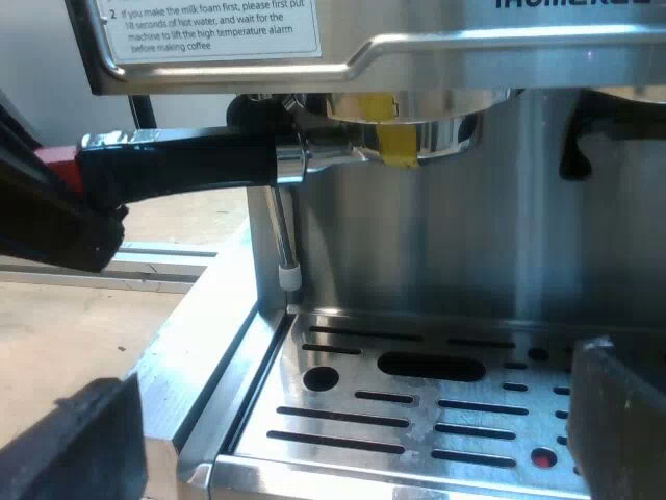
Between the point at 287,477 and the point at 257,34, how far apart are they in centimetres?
18.8

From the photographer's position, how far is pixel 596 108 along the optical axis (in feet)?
0.857

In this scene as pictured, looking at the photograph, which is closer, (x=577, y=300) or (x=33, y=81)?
(x=577, y=300)

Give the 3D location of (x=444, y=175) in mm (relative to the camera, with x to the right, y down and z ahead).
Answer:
(52, -44, 323)

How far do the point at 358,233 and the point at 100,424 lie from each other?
0.888 feet

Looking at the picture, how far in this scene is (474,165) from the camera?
1.041 feet

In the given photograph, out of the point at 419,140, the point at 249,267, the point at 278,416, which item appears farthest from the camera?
the point at 249,267

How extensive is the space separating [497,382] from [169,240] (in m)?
0.373

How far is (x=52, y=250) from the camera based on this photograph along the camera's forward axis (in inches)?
9.15

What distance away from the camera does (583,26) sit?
17.2 centimetres

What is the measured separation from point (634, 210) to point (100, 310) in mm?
390

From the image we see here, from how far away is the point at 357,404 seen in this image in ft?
1.034

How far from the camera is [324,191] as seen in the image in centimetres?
34.4

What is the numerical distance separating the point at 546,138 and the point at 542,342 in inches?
4.32

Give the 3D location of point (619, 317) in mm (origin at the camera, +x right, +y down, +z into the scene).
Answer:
(148, 30, 342)

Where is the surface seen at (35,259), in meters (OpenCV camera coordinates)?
(-0.111, -0.001, 0.232)

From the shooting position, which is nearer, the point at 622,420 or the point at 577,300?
the point at 622,420

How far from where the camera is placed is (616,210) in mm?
313

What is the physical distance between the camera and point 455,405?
1.017 ft

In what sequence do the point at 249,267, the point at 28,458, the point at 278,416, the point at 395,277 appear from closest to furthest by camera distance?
the point at 28,458
the point at 278,416
the point at 395,277
the point at 249,267

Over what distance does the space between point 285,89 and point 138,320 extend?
1.101ft

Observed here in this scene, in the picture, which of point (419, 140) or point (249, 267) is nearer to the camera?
point (419, 140)

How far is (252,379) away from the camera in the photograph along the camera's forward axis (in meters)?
0.341
